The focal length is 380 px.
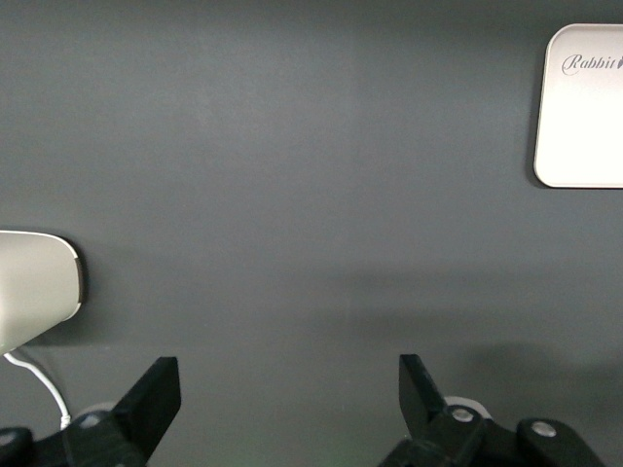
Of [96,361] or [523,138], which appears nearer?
[523,138]

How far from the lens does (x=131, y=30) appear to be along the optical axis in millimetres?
520

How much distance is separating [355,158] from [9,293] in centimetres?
46.8

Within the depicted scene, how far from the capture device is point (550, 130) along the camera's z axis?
1.789 feet

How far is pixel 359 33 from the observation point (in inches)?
20.59

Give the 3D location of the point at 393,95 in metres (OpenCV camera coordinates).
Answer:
(0.113, -0.203, 0.538)

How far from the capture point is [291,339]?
1.969 feet

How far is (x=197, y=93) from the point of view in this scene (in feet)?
1.756

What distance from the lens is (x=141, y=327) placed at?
59.5 centimetres

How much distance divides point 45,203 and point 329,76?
1.513ft

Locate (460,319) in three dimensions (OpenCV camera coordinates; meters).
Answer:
(0.232, 0.130, 0.596)

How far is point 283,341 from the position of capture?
601 mm

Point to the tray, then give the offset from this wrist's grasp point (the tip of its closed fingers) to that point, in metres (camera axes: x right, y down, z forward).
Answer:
(583, 117), offset (0.401, -0.237, 0.378)

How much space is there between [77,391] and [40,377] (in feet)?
0.197

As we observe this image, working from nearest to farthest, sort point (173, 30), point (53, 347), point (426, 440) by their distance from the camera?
1. point (426, 440)
2. point (173, 30)
3. point (53, 347)

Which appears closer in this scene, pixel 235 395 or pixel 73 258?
pixel 73 258

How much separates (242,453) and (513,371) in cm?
47.1

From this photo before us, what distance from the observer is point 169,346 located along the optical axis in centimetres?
60.1
